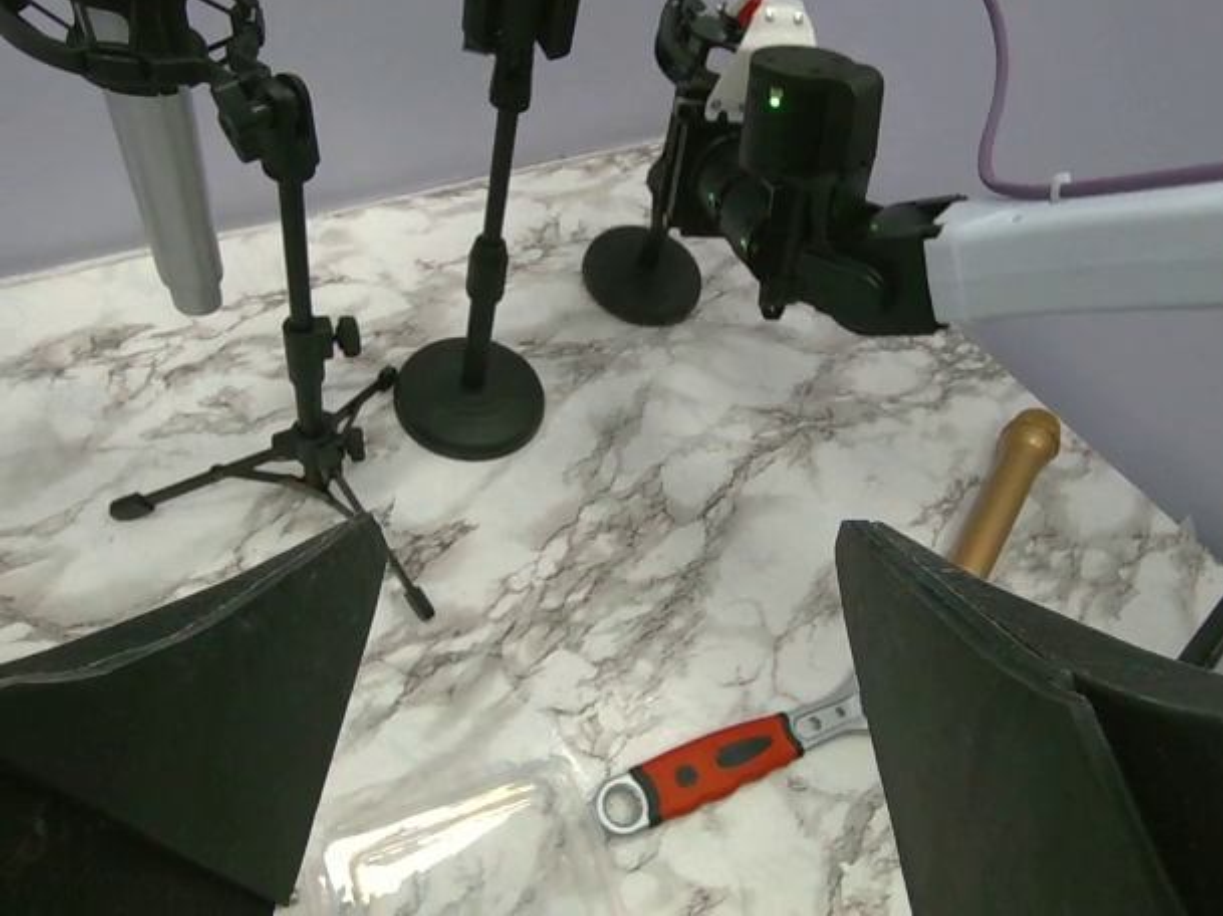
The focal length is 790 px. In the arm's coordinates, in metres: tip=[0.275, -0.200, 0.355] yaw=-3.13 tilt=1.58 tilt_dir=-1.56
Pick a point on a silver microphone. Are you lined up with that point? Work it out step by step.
Silver microphone: pixel (153, 127)
Going straight down, the gripper lands at: (469, 898)
Gap right in the image ≈ -0.190 m
Gap up in the image ≈ 0.239 m
Image right, in the arm's axes = (cos(yaw), sin(yaw)) = (cos(-3.13), sin(-3.13)) = (-1.000, -0.012)
Image up, in the arm's axes = (-sin(yaw), cos(yaw)) = (0.012, -1.000)
Move = gap right × image right + gap up × image up = -0.190 × (-1.000, -0.012) + 0.239 × (0.012, -1.000) = (0.193, -0.237) m
New position = tip + move = (0.275, -0.200) + (0.193, -0.237) = (0.468, -0.437) m
Distance to move = √(0.193² + (-0.237)²) = 0.306 m
Lined up (within 0.02 m)? 0.306 ≥ 0.02, so no
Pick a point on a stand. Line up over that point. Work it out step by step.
Stand: pixel (466, 398)
Going straight down, the gripper lands at: (469, 898)
Gap right in the image ≈ -0.048 m
Gap up in the image ≈ 0.314 m
Image right, in the arm's axes = (cos(yaw), sin(yaw)) = (cos(-3.13), sin(-3.13)) = (-1.000, -0.012)
Image up, in the arm's axes = (-sin(yaw), cos(yaw)) = (0.012, -1.000)
Move = gap right × image right + gap up × image up = -0.048 × (-1.000, -0.012) + 0.314 × (0.012, -1.000) = (0.052, -0.313) m
New position = tip + move = (0.275, -0.200) + (0.052, -0.313) = (0.327, -0.513) m
Distance to move = √(0.052² + (-0.313)²) = 0.317 m
Lined up before the move (within 0.02 m)? 0.317 ≥ 0.02, so no
